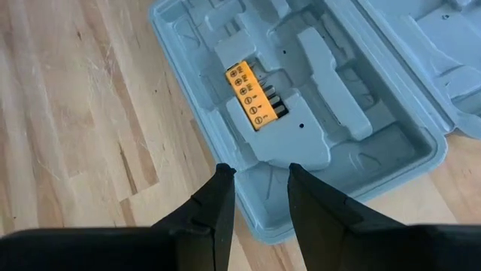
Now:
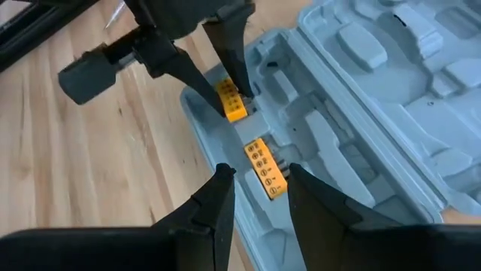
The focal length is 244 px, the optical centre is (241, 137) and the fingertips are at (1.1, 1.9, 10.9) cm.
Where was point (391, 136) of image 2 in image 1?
[398, 53]
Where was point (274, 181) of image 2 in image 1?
[260, 110]
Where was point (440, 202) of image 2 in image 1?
[446, 124]
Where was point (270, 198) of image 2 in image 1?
[255, 129]
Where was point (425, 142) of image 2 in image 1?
[435, 60]
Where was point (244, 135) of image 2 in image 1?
[226, 58]
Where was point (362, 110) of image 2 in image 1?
[366, 23]
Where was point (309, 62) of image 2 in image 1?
out of view
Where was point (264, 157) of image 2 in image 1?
[248, 83]
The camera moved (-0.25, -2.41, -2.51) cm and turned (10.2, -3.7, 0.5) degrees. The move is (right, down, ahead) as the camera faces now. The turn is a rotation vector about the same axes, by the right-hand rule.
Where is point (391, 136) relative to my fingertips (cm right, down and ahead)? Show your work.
Same point in image 1: (398, 53)
Lens distortion: small
With the camera's turn undone = (398, 53) rotated by (-10.2, 3.7, -0.5) degrees = (413, 95)
Parallax in y = 95 - 136 = -41 px
Pixels from centre = 95 - 137 = -42 px
Depth = (focal length * move down - pixels from centre * move ahead) / parallax = (244 * (-2.41) - (-42) * (-2.51)) / (-41) = (-588.04 - 105.42) / (-41) = -693.46 / (-41) = 16.9 cm
Right of the camera = (x - centre x) * depth / focal length = (391 - 241) * 16.9 / 244 = 10.4 cm
Down from the camera = (y - centre y) * depth / focal length = (136 - 137) * 16.9 / 244 = -0.1 cm
Offset = (right, down, depth) - fingertips = (10.4, -0.1, 16.9) - (1.1, 1.9, 10.9) = (9.3, -2.0, 6.0) cm
Would the fingertips close on that exact spot? no
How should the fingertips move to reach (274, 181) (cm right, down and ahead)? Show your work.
Same point in image 1: (260, 110)
Lens distortion: small
With the camera's turn undone = (260, 110) rotated by (-10.2, 3.7, -0.5) degrees = (276, 153)
Parallax in y = 153 - 181 = -28 px
Pixels from centre = 153 - 137 = 16 px
Depth = (focal length * move down - pixels from centre * move ahead) / parallax = (244 * (-2.41) - 16 * (-2.51)) / (-28) = (-588.04 - (-40.16)) / (-28) = -547.88 / (-28) = 19.6 cm
Right of the camera = (x - centre x) * depth / focal length = (274 - 241) * 19.6 / 244 = 2.7 cm
Down from the camera = (y - centre y) * depth / focal length = (181 - 137) * 19.6 / 244 = 3.5 cm
Offset = (right, down, depth) - fingertips = (2.7, 3.5, 19.6) - (1.1, 1.9, 10.9) = (1.6, 1.6, 8.7) cm
Would the fingertips close on that exact spot? no
